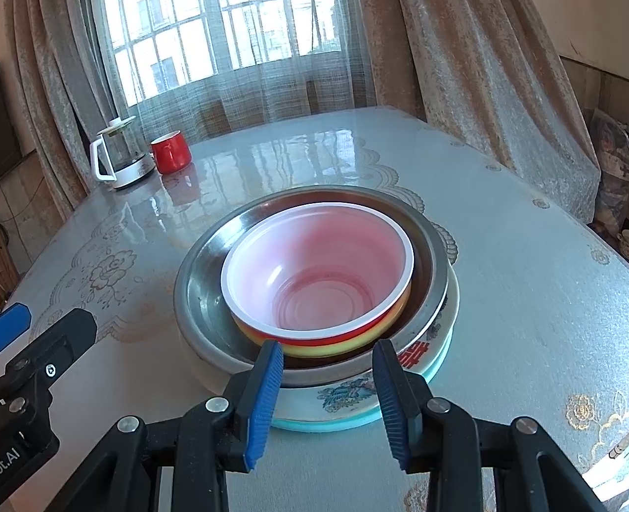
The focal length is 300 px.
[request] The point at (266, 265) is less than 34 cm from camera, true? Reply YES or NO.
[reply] YES
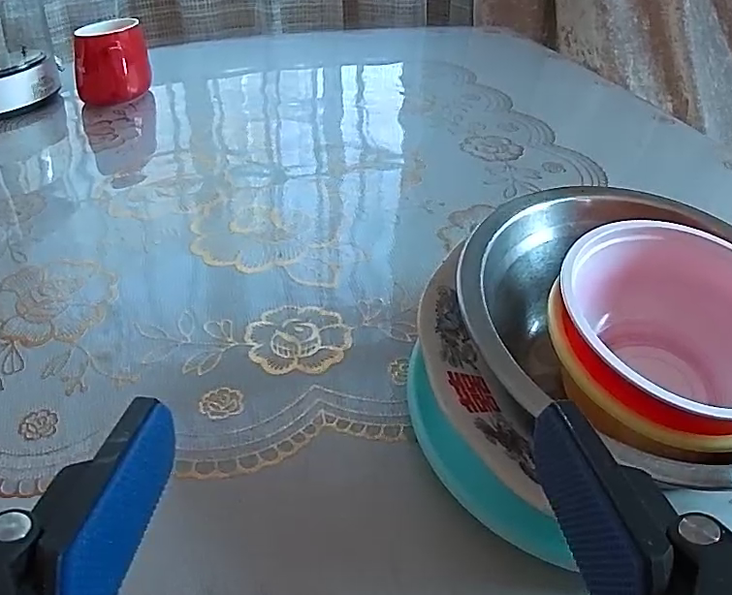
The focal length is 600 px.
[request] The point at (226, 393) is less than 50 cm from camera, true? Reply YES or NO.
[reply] YES
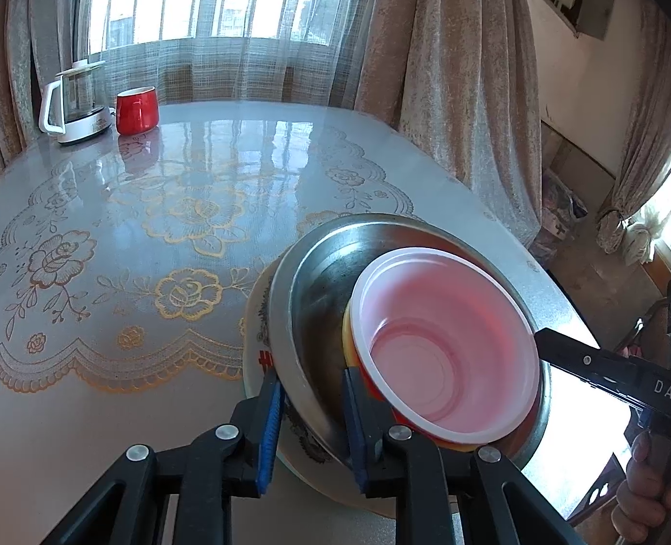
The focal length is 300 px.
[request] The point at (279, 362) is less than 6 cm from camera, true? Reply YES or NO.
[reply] NO
